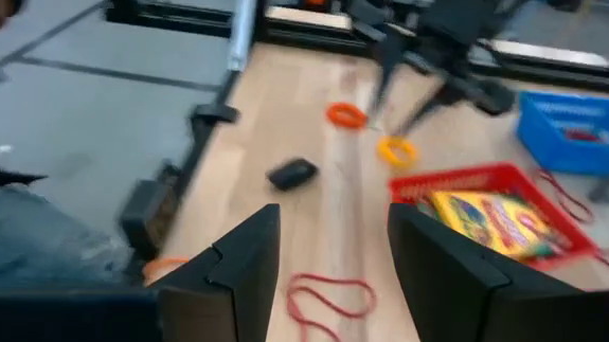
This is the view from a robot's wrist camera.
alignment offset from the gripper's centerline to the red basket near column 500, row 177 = 0.20 metres right / 0.09 metres down
